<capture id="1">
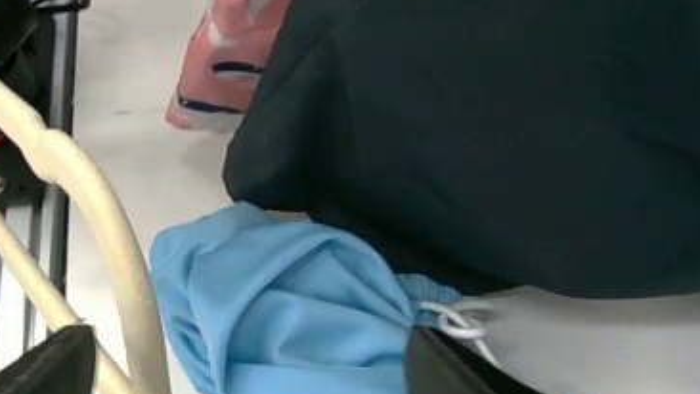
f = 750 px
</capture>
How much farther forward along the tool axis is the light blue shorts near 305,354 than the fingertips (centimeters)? 14.0 cm
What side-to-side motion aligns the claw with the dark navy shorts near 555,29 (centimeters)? 12.5 cm right
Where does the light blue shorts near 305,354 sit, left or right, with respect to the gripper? Right
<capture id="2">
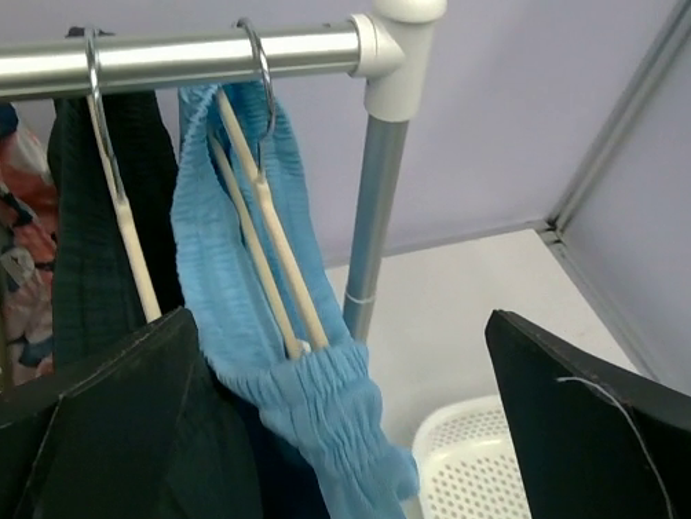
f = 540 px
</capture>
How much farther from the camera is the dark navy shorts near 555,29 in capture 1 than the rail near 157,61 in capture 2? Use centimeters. 11.9 cm
